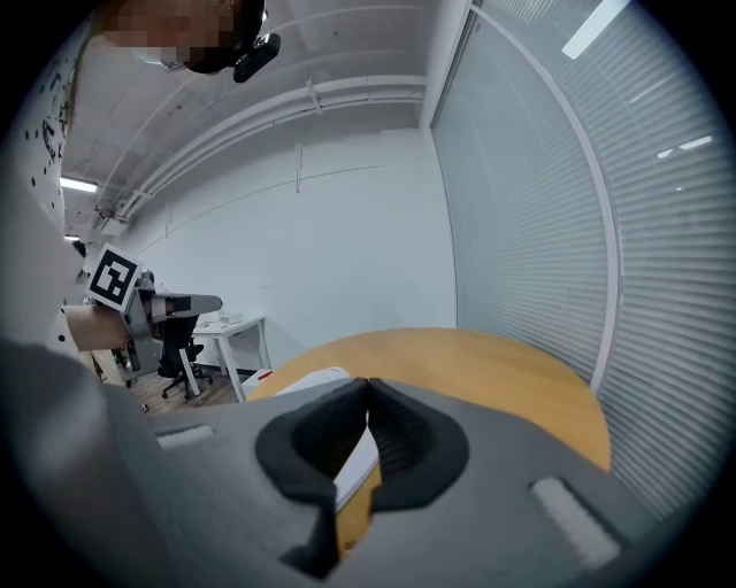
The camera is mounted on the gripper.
**From where this photo was taken, how far away is point (432, 185)? Roughly is fine.**
It's about 1.5 m away.

**Can you tell if point (445, 175) is closer to the camera than point (376, 178)?**
yes

**From the camera, how far is point (255, 180)? Roughly is fine.**
I'd say 1.6 m.

**What depth would a depth sensor at the camera report for point (258, 146)? Roughly is fine.**
I'd say 1.6 m.

**what depth is point (386, 295) at
Roughly is fine.**
It's roughly 1.7 m from the lens.

**Measure the straight-line distance from point (386, 295) to point (445, 175). Roughly is fine.**
I get 1.2 m.

**Range to point (262, 164)? Roughly is fine.**
It's roughly 1.6 m from the lens.

